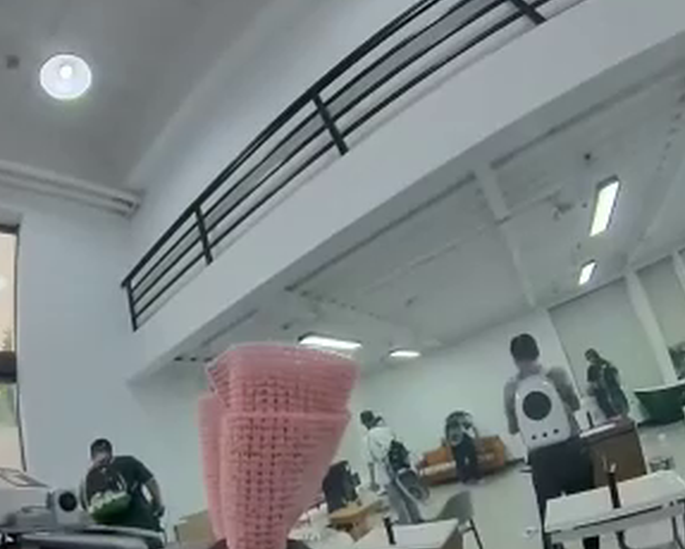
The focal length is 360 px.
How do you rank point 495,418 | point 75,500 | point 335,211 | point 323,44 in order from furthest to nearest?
1. point 495,418
2. point 323,44
3. point 335,211
4. point 75,500

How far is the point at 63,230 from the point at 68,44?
2.230 m

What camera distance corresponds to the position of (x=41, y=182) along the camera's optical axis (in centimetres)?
353.7

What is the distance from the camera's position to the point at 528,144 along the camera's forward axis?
258.6 centimetres

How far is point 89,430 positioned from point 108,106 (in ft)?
12.981

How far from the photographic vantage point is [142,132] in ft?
13.763

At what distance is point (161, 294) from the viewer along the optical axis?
367.0cm

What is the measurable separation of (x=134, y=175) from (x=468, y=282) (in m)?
4.586

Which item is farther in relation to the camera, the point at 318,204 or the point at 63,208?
the point at 63,208

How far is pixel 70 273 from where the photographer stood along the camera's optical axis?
360.5 centimetres

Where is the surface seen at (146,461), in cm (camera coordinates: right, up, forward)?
(-216.2, -206.9, 325.0)

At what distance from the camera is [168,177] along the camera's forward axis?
418.7 centimetres

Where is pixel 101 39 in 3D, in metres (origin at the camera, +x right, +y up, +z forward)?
(-2.411, 2.741, 3.189)

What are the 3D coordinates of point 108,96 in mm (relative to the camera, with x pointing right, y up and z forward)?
(-2689, 2339, 3754)

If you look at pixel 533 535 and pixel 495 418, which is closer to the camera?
pixel 533 535

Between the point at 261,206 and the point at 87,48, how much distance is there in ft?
9.350

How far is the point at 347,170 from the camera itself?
2.441m

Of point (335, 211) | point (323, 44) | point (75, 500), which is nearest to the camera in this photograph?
point (75, 500)

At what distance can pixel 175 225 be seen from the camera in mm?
3614

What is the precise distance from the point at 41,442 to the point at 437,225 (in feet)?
14.264

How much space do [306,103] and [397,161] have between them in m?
1.159

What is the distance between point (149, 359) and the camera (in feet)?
10.938

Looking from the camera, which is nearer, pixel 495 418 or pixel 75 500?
pixel 75 500
